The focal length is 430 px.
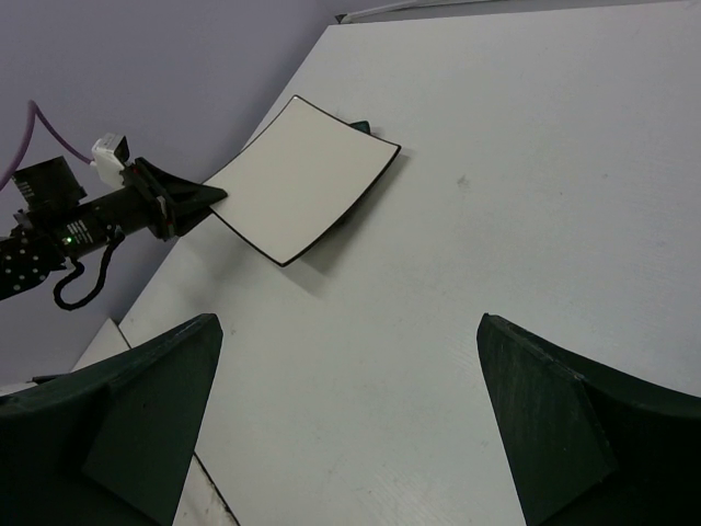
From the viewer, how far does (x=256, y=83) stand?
839 mm

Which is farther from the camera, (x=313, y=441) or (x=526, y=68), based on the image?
(x=526, y=68)

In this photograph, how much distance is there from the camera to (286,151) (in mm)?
604

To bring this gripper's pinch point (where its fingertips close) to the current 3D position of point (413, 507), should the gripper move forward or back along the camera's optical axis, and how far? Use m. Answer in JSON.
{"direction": "forward", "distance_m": 0.207}

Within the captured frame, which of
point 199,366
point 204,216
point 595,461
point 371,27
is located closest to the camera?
point 595,461

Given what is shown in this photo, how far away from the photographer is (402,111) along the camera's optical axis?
23.66 inches

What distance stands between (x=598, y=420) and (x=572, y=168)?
1.321 feet

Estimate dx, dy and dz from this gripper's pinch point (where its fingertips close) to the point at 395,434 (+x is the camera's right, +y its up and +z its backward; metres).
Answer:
(0.045, -0.138, -0.245)

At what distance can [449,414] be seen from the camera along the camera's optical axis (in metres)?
0.375

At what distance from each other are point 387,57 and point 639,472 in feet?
2.343

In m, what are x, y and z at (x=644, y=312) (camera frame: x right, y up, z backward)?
(0.229, -0.040, -0.328)

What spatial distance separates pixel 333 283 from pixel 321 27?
2.056 feet

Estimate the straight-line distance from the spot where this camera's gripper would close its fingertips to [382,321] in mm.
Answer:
315

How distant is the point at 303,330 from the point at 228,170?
26.9 centimetres

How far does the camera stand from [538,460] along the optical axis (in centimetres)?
10.0

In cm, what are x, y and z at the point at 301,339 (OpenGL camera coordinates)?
(-5.3, -9.2, -51.2)

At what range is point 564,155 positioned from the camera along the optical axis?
42.8 cm

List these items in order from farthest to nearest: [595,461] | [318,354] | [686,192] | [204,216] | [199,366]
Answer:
[204,216]
[318,354]
[686,192]
[199,366]
[595,461]

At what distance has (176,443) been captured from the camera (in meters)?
0.113

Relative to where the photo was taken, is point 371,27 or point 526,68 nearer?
point 526,68

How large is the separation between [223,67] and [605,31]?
611 mm

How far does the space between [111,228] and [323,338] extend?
0.938 ft

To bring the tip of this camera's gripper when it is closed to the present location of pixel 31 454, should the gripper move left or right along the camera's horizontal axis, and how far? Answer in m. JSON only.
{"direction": "left", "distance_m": 0.046}

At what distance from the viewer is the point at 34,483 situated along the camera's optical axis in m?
0.063

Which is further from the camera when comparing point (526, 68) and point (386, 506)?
point (526, 68)

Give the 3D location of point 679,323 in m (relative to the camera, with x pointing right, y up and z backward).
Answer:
(0.243, -0.046, -0.312)

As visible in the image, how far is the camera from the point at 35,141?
2.123 ft
